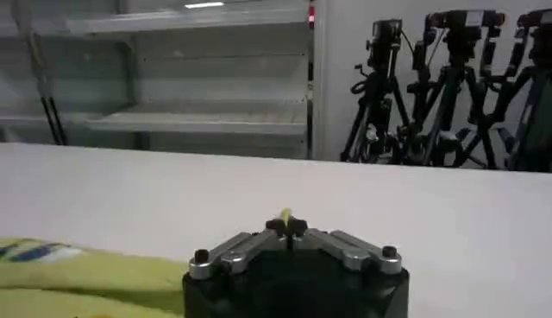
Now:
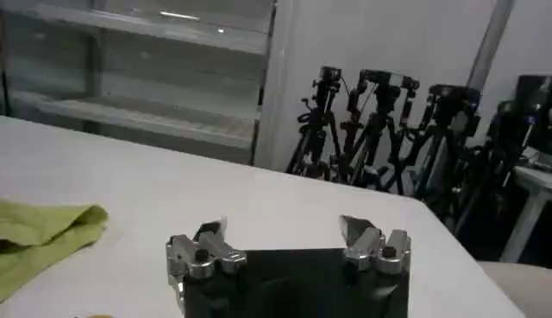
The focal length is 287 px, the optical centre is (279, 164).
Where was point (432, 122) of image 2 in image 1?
[527, 63]
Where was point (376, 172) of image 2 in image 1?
[455, 137]
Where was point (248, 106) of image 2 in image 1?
[296, 85]
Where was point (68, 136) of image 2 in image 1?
[113, 157]
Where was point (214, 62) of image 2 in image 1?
[249, 44]
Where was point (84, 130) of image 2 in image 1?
[135, 140]
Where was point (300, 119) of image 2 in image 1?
[354, 90]
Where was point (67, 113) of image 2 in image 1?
[115, 128]
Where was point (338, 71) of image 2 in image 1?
[399, 22]
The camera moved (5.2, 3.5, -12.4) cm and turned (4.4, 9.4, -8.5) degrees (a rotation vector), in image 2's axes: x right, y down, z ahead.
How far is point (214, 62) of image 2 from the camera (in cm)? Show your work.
In image 1: (249, 44)
Lens distortion: small
With the camera's turn undone = (249, 44) rotated by (-4.4, -9.4, 8.5) degrees = (219, 60)
Disparity in x = 219 - 214 = 5 px, too small to triangulate
Estimated depth ≈ 140.4 cm
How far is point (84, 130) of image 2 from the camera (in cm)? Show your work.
In image 1: (135, 140)
Lens distortion: small
With the camera's turn undone = (135, 140) rotated by (-4.4, -9.4, 8.5) degrees = (76, 134)
Disparity in x = 76 - 84 = -8 px, too small to triangulate
Estimated depth ≈ 149.0 cm
